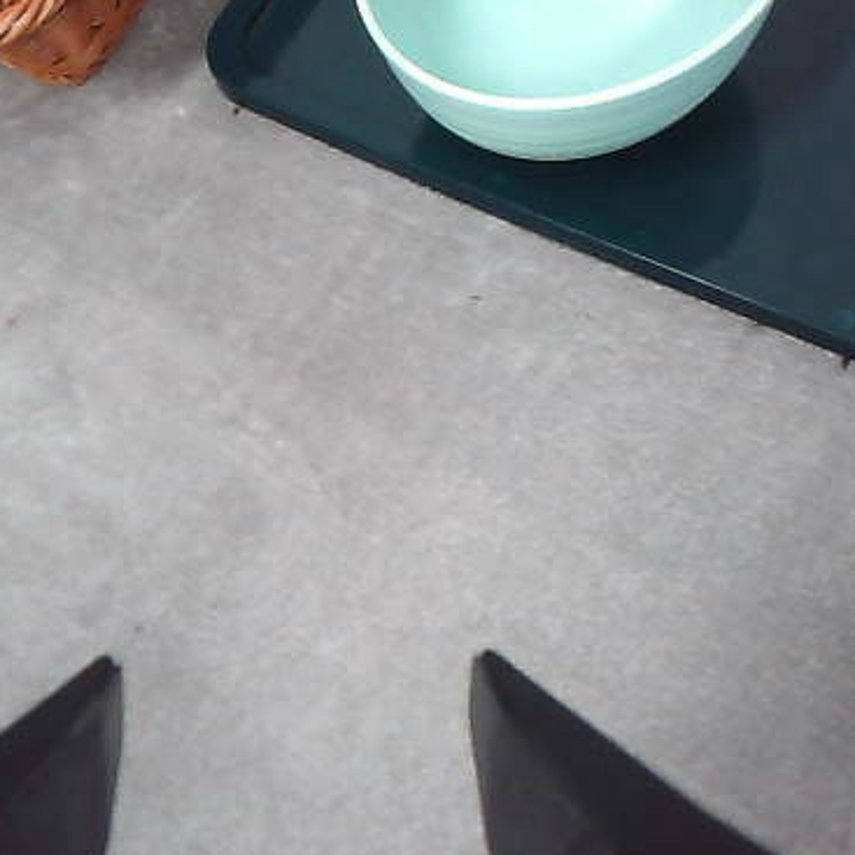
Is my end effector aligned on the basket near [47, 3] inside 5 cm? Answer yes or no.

No

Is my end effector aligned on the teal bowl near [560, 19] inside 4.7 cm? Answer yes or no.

No

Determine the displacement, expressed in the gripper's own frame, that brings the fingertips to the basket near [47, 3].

Left by 7.9 cm, up by 8.0 cm, forward by 26.4 cm

